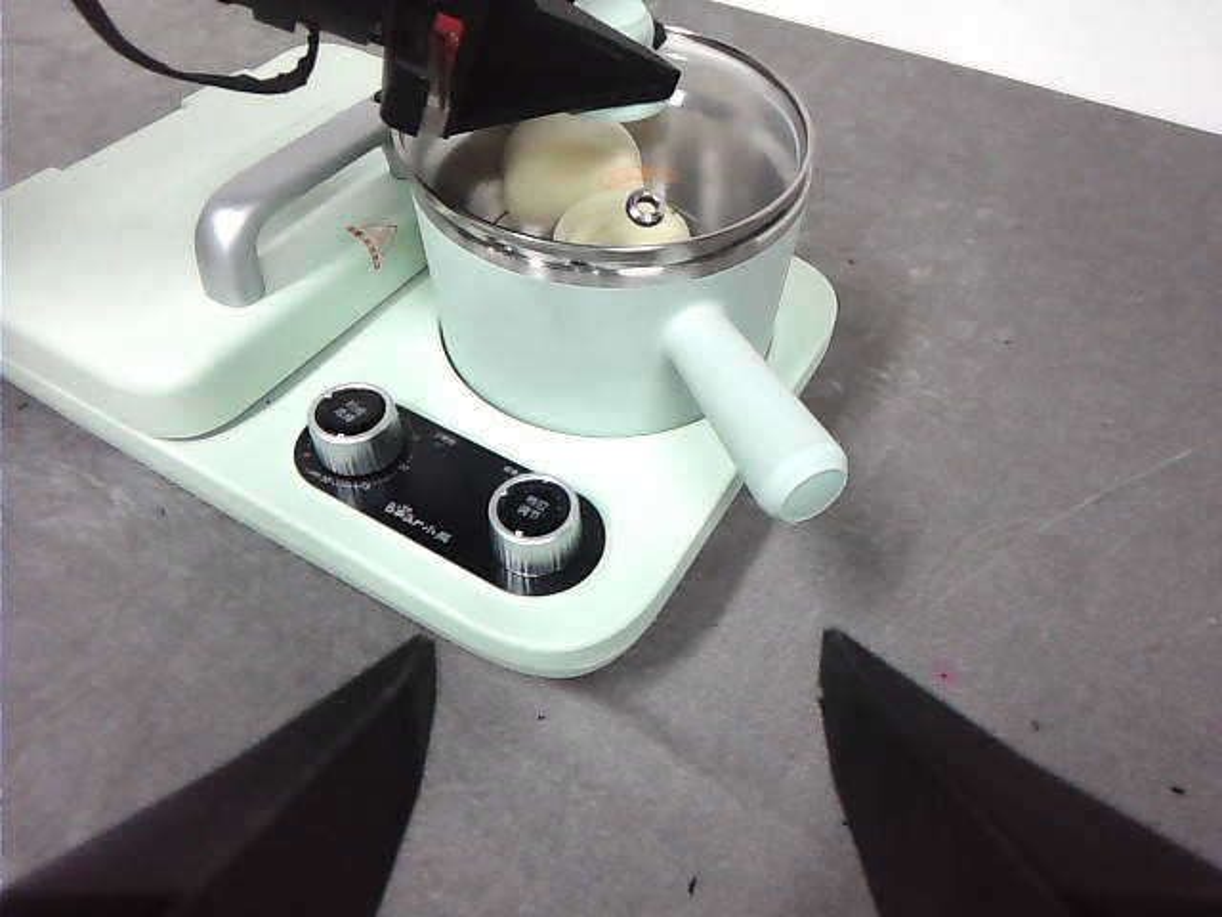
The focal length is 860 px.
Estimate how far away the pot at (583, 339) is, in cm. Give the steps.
Real size ≈ 13.9 cm
Opposite edges: (439, 304), (787, 269)
Size in pixels = √((787 − 439)² + (304 − 269)²) = 350 px
Distance = focal length × real size / size in pixels = 860 × 13.9 / 350 = 34.2 cm
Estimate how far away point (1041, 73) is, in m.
0.678
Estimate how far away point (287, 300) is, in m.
0.356
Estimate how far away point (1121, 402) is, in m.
0.456
